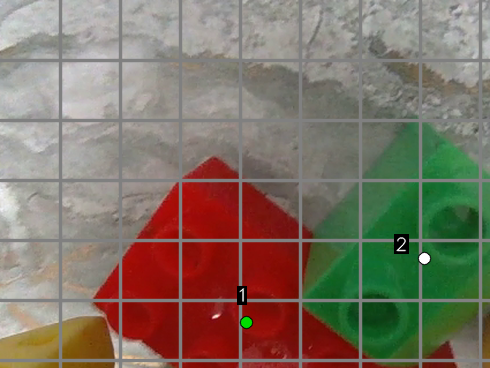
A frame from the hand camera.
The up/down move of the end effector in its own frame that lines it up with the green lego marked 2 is 3.4 cm up.
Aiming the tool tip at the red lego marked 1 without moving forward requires 0.9 cm left and 1.7 cm up.
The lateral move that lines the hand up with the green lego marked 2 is 1.7 cm right.
